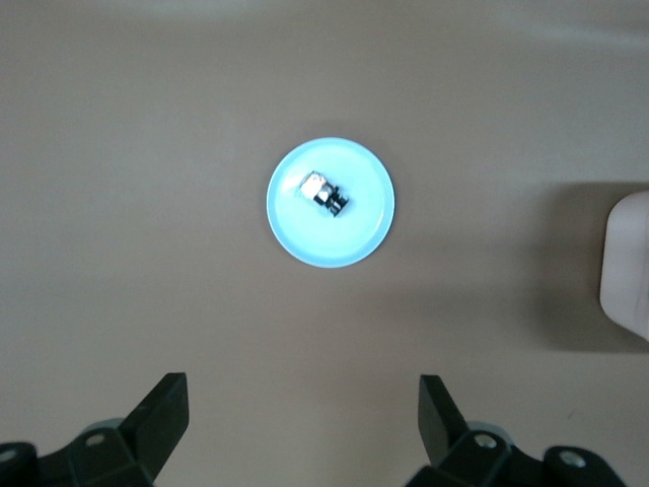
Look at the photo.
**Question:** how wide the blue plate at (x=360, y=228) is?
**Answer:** 18.7 cm

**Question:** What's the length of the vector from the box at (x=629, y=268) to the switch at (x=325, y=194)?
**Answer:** 41.4 cm

